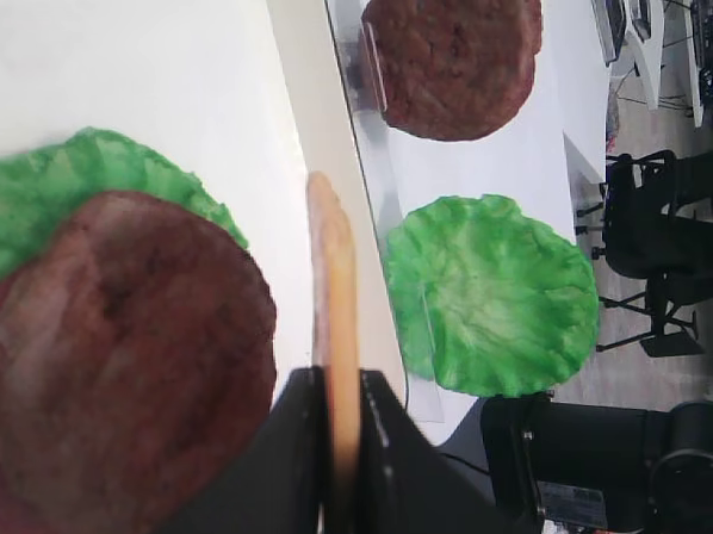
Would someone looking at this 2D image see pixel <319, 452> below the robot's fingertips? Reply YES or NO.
YES
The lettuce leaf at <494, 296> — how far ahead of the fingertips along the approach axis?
Approximately 0.179 m
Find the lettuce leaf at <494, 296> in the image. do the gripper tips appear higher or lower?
Lower
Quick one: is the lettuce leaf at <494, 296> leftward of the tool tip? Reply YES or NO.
NO
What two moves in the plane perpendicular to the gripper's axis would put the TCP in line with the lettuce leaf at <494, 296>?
Right by 0.086 m, then down by 0.062 m
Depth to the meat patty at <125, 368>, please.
Approximately 0.142 m
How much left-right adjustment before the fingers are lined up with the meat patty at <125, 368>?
Left by 0.051 m
